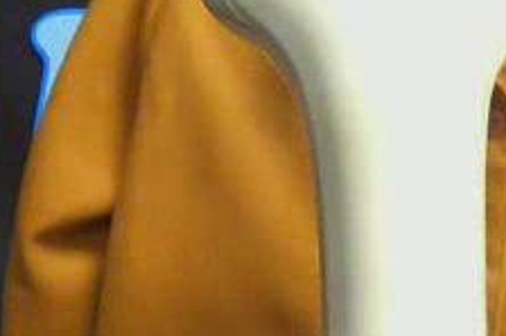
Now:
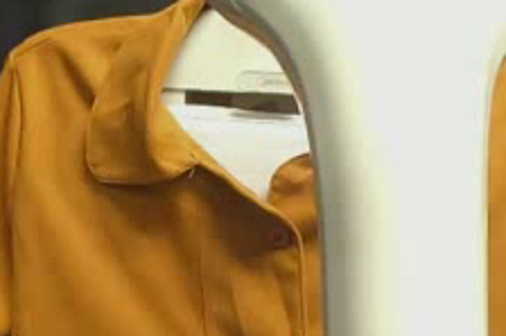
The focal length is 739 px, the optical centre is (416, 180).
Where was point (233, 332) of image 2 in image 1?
hidden
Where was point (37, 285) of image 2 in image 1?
[161, 149]
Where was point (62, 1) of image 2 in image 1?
out of view
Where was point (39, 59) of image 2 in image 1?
out of view
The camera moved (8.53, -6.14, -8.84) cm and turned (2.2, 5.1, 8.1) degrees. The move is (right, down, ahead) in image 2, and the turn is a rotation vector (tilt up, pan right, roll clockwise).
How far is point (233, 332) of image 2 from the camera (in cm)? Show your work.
In image 1: hidden, so can't triangulate
Depth ~ 45.0 cm
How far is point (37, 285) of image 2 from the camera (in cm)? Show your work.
In image 1: (161, 149)
Lens distortion: too large to triangulate
Depth ~ 42.7 cm
